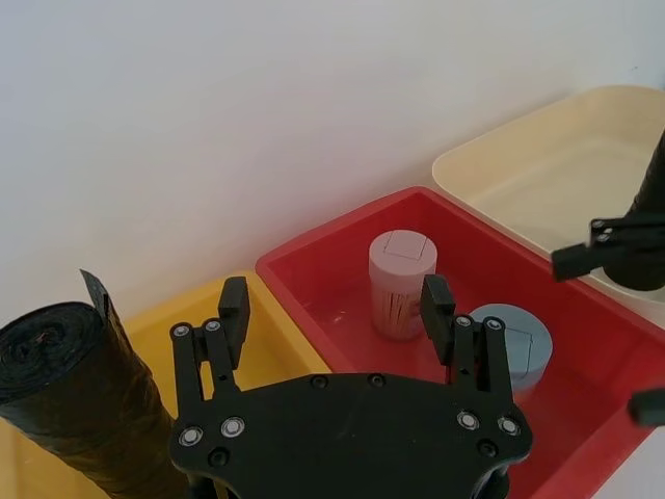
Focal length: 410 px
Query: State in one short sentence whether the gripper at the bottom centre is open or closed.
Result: The gripper is open.
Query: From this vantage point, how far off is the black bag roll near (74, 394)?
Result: It's about 15.1 cm away.
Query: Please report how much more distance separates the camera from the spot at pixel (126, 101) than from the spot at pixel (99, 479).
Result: That's about 7.3 cm.
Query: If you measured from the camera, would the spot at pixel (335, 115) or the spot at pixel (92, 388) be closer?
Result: The spot at pixel (92, 388) sits closer.
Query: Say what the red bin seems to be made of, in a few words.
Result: Smooth, hard plastic
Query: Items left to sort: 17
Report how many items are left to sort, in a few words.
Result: 17 items
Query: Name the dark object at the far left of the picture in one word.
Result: Roll
